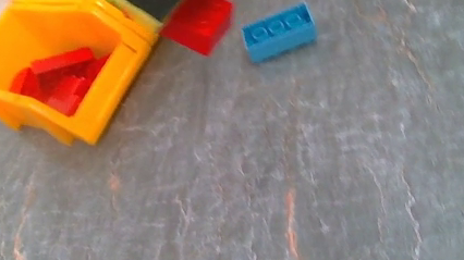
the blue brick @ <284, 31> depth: 15 inches
